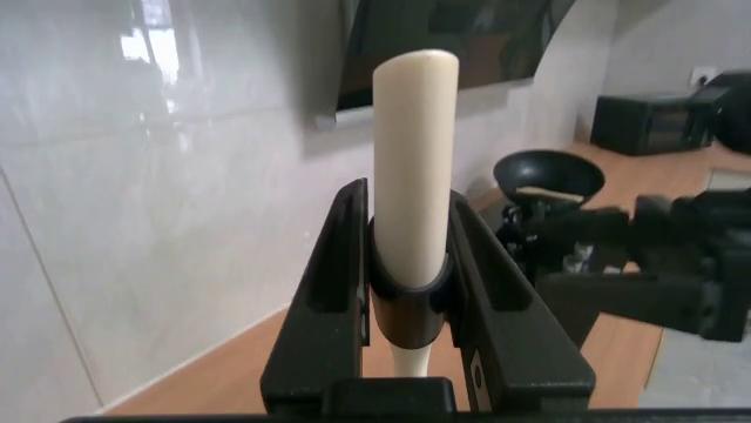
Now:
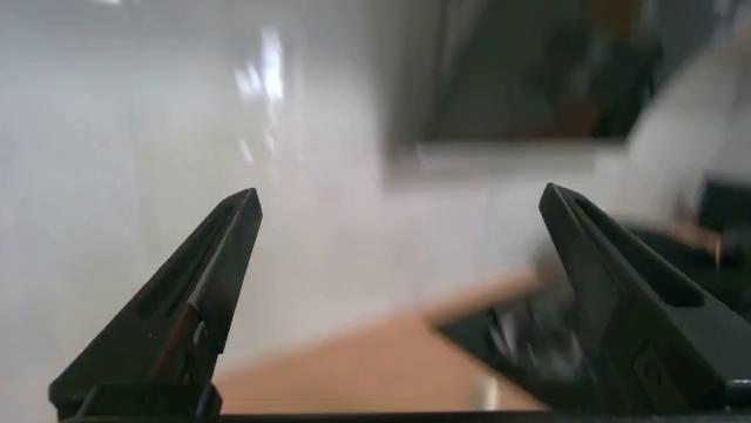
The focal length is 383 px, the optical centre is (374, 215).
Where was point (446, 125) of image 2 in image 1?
[359, 83]
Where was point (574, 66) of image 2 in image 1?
[478, 3]
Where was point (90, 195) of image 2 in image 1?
out of view
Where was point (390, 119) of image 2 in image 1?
[297, 81]
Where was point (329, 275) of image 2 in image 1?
[262, 260]
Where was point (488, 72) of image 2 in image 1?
[394, 19]
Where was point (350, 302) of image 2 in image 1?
[290, 282]
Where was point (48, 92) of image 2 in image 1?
out of view
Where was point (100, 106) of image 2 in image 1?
out of view
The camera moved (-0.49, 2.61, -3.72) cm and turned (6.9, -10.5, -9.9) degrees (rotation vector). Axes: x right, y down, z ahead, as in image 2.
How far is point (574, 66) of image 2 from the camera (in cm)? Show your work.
In image 1: (478, 3)
Lens distortion: small
With the camera's turn undone = (478, 3) rotated by (-6.9, 10.5, 9.9) degrees = (582, 73)
Parallax in x = 582 - 574 = 8 px, too small to triangulate
Depth by eye ≈ 71.5 cm
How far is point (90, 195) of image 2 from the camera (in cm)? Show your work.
In image 1: out of view, so can't triangulate
Depth by eye ≈ 51.8 cm
